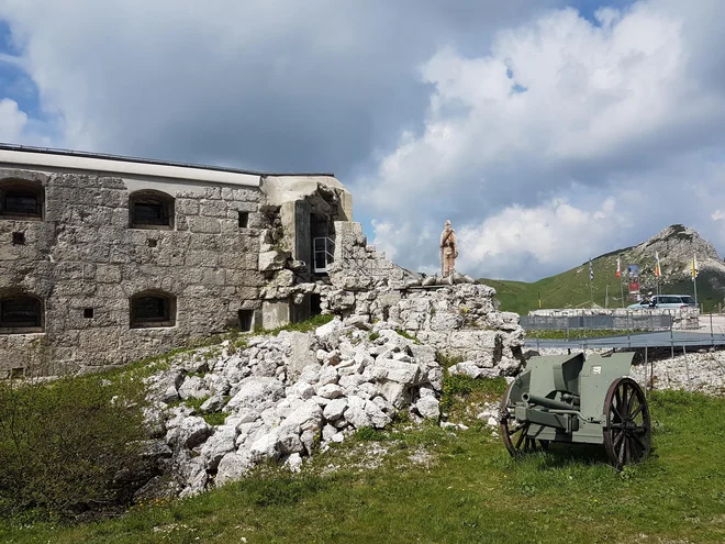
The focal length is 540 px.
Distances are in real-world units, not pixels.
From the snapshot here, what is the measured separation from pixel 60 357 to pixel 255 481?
30.4 ft

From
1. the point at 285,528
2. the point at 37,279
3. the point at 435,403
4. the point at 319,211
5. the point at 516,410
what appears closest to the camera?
the point at 285,528

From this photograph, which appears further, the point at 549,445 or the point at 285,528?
the point at 549,445

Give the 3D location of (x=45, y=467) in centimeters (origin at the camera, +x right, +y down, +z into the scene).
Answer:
(-435, 269, 743)

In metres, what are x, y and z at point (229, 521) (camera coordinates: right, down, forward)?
(-1.53, 2.86, 6.19)

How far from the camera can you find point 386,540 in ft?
18.2

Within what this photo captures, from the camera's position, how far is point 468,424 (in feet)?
32.0

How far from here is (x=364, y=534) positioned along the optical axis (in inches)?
224

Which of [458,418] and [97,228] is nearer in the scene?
[458,418]

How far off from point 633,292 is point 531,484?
29.2 m

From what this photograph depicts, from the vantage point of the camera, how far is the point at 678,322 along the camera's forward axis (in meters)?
23.2

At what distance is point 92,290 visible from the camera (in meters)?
14.4

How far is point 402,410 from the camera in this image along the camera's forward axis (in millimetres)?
9617

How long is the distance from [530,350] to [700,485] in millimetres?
6915

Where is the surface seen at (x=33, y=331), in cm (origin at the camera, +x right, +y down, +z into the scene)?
(-841, 152, 1383)

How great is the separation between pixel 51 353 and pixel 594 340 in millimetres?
17383

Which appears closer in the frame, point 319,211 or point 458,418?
point 458,418

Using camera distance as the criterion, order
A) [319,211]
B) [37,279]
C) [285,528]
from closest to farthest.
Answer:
[285,528] < [37,279] < [319,211]

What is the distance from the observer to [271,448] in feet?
26.1

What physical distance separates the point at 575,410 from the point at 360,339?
5.68m

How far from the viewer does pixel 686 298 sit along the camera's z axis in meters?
29.1

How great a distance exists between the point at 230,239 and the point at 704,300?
48.3m

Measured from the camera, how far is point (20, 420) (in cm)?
841
